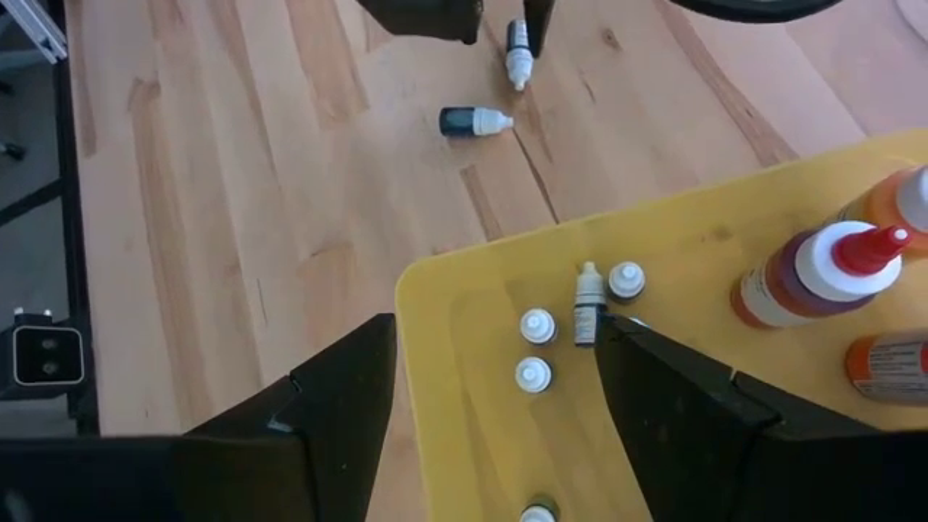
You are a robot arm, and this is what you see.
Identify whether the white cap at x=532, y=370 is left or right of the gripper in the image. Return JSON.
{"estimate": "right"}
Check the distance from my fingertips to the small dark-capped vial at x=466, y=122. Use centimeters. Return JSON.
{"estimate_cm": 22.9}
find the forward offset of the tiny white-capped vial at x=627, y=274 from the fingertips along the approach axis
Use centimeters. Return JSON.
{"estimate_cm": 12.5}
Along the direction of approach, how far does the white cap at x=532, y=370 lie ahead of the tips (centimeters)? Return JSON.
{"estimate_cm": 10.6}
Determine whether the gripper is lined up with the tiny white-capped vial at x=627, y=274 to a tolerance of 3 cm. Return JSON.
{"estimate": false}
